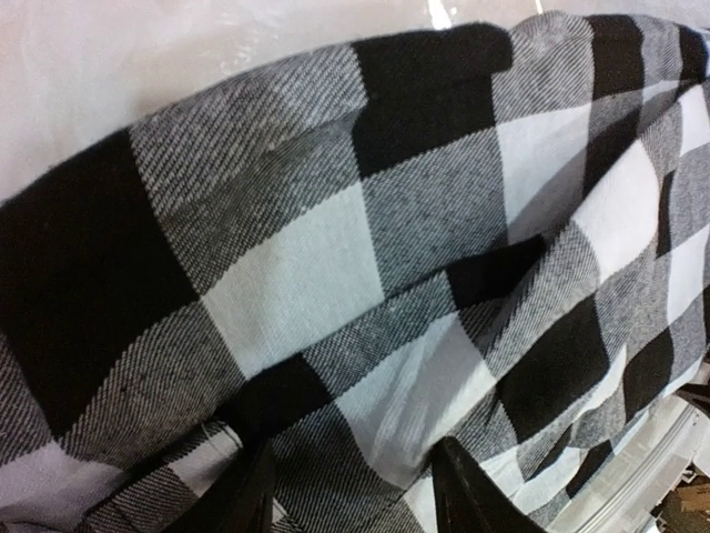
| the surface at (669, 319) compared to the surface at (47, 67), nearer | The surface at (47, 67) |
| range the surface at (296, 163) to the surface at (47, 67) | 6.1 centimetres |
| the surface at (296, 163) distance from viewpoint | 6.3 centimetres |
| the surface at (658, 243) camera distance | 11.4 centimetres |
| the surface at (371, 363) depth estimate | 8.4 centimetres |
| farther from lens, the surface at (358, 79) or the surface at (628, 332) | The surface at (628, 332) |
